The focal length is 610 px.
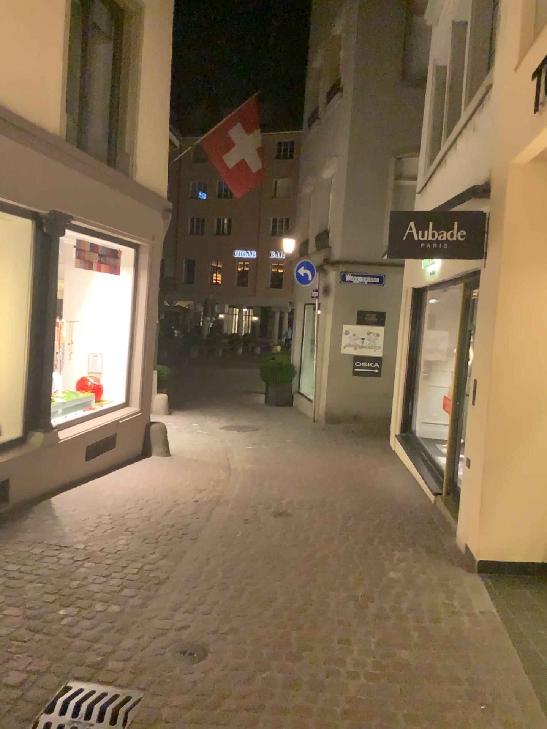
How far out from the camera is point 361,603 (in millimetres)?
3668

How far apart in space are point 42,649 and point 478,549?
9.72ft

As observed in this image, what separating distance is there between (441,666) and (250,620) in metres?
1.03

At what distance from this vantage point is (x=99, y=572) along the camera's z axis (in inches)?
153

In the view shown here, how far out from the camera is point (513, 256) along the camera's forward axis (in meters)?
4.12

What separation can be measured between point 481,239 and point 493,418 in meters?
1.36

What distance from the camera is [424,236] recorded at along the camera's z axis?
4770 mm

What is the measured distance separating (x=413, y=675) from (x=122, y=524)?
2.69 metres

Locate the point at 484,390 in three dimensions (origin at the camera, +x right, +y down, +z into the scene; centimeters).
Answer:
(150, 24, 430)

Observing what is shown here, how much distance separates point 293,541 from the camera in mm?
4727

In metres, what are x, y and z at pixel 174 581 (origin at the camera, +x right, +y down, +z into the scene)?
(-0.63, 1.42, 3.85)

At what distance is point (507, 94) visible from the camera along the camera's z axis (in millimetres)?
3932

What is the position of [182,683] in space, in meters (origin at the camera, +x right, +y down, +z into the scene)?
(-0.41, 1.48, 2.75)

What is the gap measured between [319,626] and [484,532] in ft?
5.33

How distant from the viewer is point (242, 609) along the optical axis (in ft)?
11.5

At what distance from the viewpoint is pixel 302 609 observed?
3547 millimetres

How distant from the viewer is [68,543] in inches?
169
